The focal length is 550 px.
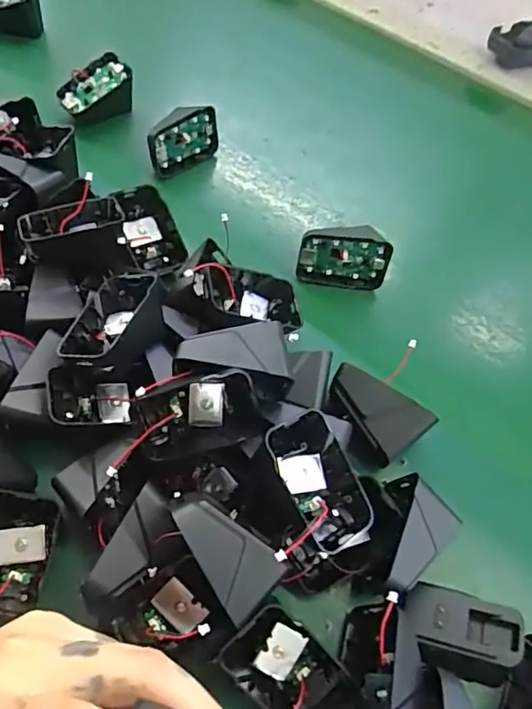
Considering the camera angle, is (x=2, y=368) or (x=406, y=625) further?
(x=2, y=368)

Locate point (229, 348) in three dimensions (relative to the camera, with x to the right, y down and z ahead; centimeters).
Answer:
(-2.1, -0.2, 30.7)

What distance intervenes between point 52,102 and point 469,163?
499 mm

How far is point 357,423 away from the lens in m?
0.351

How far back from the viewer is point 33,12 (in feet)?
1.961

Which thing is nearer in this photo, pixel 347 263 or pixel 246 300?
pixel 246 300

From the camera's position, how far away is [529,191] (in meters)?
0.692

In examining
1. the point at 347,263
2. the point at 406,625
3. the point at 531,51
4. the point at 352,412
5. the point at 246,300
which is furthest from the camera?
the point at 531,51

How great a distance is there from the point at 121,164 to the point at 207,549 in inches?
15.36

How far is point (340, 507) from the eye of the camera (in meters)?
0.295

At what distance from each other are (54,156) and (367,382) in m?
0.305

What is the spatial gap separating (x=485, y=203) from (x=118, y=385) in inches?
22.28

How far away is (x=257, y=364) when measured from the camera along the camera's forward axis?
30.4 cm

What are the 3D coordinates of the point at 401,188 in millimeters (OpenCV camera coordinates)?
(187, -229, 810)

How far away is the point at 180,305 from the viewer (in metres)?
0.374

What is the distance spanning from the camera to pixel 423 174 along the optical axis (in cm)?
77.5

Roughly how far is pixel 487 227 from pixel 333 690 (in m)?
0.607

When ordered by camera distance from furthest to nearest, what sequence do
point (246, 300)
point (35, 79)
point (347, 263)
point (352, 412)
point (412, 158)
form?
point (412, 158) → point (35, 79) → point (347, 263) → point (246, 300) → point (352, 412)

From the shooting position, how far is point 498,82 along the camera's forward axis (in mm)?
671

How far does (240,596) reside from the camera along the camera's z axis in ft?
0.860

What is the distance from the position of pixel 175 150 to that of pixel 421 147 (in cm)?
38.3

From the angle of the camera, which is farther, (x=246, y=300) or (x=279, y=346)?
(x=246, y=300)

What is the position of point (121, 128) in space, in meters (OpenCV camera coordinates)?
(-0.140, -0.215, 0.536)
